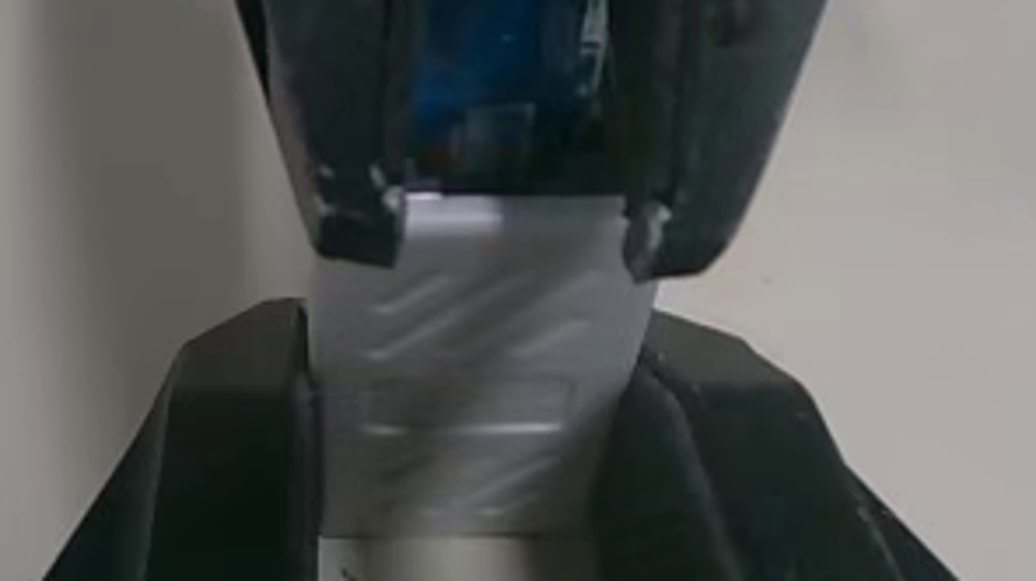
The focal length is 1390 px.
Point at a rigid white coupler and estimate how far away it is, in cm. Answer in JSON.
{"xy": [456, 369], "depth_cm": 8.3}
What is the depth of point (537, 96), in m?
0.075
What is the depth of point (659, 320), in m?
0.090
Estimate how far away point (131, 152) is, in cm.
12.4
